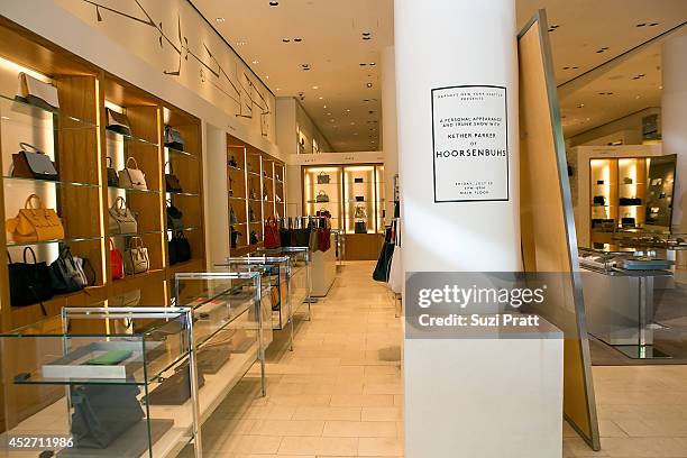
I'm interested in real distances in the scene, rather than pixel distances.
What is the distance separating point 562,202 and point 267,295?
2.60 metres

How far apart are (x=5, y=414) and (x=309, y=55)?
9.09m

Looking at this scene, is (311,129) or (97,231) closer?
(97,231)

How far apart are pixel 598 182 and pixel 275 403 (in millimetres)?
12326

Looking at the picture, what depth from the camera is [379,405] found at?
356 centimetres

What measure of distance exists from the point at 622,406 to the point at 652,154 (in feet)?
37.2

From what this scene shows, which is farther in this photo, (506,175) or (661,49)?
(661,49)

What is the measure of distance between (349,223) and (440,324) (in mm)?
12259

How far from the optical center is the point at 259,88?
11.9 m

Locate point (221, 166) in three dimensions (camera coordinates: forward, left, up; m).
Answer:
(7.45, 1.78, 0.91)

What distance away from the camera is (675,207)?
914 centimetres

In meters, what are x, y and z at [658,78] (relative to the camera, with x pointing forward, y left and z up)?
(12.58, -7.77, 3.73)

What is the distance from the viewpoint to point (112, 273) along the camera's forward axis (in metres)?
4.65

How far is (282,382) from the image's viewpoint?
414 cm

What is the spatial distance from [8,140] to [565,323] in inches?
155

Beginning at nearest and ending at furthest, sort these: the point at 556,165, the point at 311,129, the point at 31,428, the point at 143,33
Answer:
the point at 31,428 → the point at 556,165 → the point at 143,33 → the point at 311,129

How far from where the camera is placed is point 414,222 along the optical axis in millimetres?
2424

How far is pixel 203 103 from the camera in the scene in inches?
267

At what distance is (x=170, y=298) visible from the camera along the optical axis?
289cm

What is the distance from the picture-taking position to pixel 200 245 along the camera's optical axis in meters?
6.69

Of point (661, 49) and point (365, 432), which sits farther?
point (661, 49)

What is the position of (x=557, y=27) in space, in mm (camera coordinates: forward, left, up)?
(8711, -3655, 3444)

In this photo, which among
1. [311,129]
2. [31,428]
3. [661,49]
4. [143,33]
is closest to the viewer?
[31,428]
